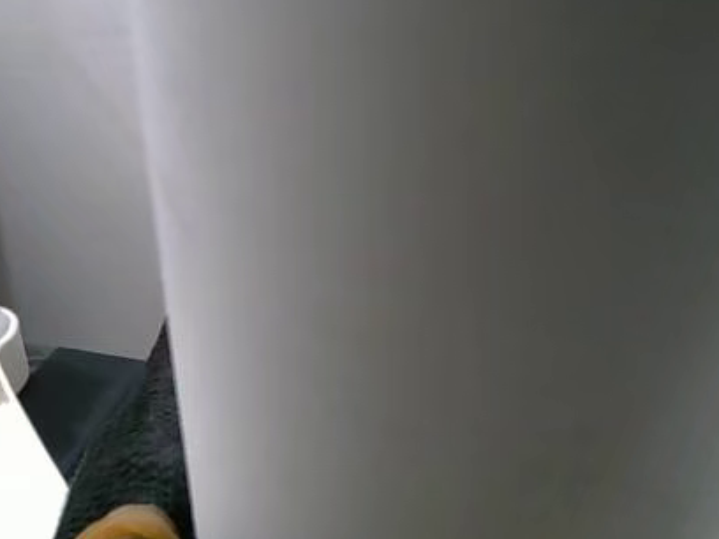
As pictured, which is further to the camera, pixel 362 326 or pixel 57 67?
pixel 57 67

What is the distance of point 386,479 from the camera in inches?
2.33

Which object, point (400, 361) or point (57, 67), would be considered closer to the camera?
point (400, 361)

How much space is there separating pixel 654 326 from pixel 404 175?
0.85 inches

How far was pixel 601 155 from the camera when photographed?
47mm

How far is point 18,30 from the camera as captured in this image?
776mm

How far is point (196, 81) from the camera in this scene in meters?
0.052

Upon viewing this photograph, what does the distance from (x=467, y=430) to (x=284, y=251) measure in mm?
20

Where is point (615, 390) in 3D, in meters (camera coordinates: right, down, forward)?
(0.019, 0.009, 0.055)

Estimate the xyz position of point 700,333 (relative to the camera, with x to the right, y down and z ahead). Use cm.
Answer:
(2.5, 0.5, 5.4)

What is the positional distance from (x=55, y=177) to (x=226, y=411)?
33.32 inches

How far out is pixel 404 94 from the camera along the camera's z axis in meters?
0.047

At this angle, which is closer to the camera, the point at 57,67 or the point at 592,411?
the point at 592,411

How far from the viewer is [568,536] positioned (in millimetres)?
61

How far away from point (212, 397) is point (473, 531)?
2.5 centimetres

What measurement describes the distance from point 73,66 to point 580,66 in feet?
2.722

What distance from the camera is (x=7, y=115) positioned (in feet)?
2.659

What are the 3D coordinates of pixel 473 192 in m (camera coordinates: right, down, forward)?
(0.008, -0.005, 0.048)

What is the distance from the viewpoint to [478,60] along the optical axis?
0.046 m

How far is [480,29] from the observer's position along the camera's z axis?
0.045m
